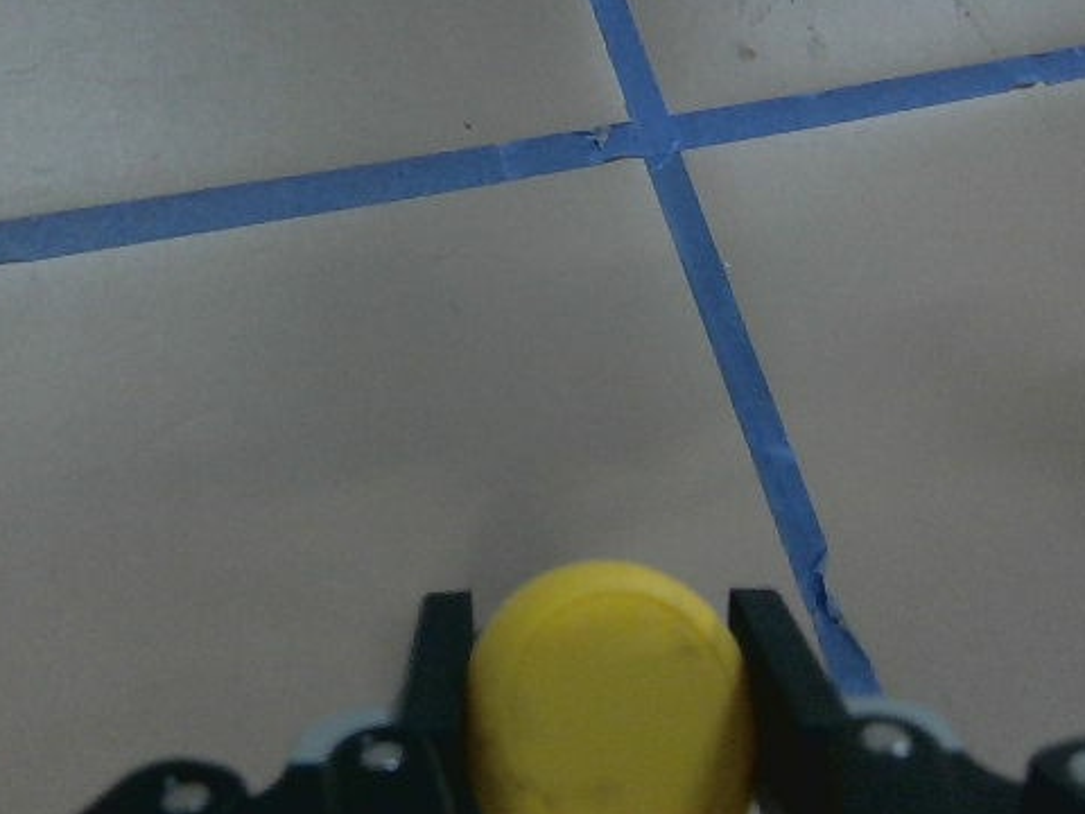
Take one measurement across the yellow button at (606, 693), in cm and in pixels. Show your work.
Real size ≈ 3.6 cm
Opposite edges: (469, 693), (744, 693)
Size in pixels = 744 - 469 = 275 px
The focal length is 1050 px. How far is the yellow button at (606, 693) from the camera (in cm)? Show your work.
Distance = focal length · real size / size in pixels = 1050 · 3.6 / 275 = 13.7 cm
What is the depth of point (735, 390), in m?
0.24
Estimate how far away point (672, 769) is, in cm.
13.1
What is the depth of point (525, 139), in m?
0.25
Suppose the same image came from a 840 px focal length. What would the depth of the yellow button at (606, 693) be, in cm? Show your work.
Distance = focal length · real size / size in pixels = 840 · 3.6 / 275 = 11.0 cm
